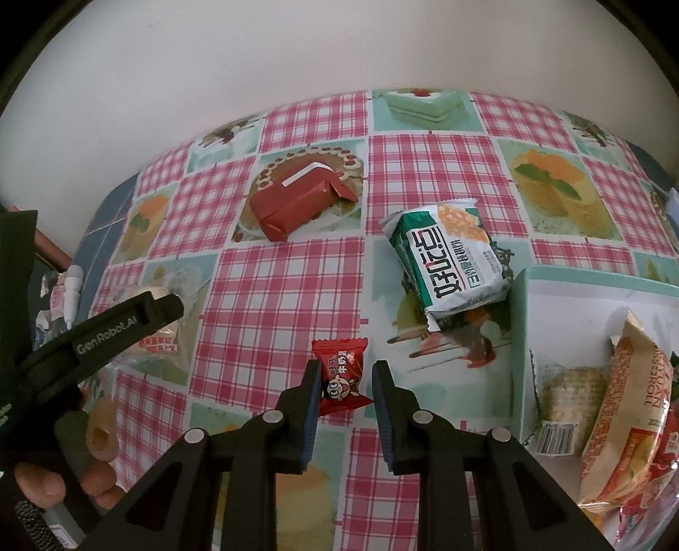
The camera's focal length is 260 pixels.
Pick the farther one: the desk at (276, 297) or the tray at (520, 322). desk
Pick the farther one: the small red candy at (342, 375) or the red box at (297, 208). red box
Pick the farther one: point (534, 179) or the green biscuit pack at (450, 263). point (534, 179)
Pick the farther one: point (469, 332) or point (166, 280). point (166, 280)
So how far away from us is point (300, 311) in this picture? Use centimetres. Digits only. 16.7
